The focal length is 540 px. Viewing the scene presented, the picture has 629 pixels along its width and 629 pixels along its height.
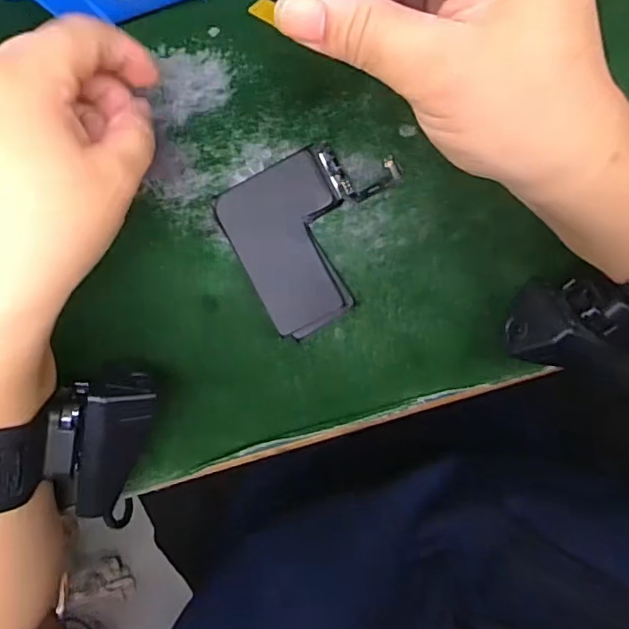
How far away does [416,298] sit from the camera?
27.4 cm

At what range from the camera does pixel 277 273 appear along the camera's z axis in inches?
10.46

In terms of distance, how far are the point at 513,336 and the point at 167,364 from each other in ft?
0.556

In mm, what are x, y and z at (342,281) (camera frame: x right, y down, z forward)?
(14, -16, 270)

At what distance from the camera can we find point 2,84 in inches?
7.12

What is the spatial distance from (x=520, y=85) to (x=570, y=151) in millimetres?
26

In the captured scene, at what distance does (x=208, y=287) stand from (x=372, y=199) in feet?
0.310

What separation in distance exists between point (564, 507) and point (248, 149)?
22.6cm

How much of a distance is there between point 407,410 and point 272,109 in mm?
165

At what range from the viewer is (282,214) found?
263 mm

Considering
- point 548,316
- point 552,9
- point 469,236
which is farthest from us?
point 469,236

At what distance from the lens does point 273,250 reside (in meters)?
0.265

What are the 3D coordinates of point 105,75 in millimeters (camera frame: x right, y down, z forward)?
(-89, -102, 232)

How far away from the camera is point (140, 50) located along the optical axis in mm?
225

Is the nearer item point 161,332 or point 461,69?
point 461,69

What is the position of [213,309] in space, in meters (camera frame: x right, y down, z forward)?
(-0.052, -0.003, 0.279)

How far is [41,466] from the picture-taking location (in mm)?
229

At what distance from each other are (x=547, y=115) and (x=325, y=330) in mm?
151

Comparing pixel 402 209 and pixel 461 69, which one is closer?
pixel 461 69

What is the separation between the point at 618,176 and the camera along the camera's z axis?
0.170 metres

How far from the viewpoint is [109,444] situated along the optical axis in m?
0.240

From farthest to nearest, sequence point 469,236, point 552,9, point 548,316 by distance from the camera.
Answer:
point 469,236 → point 548,316 → point 552,9
